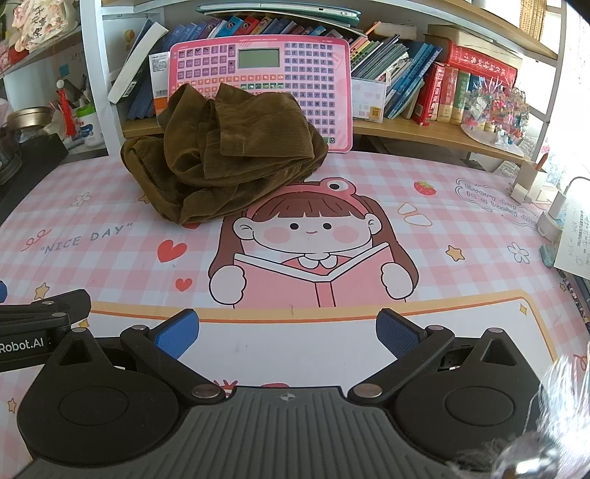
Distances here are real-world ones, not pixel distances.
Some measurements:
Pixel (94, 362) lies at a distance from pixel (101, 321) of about 20 centimeters.
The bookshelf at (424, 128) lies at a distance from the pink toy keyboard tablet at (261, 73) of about 34 centimeters.
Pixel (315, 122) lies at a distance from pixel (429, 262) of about 29 centimeters.
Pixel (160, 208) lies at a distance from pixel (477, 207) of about 44 centimeters.
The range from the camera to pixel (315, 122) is 42 centimeters.
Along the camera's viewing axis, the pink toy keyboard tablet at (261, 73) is 39 centimeters out.
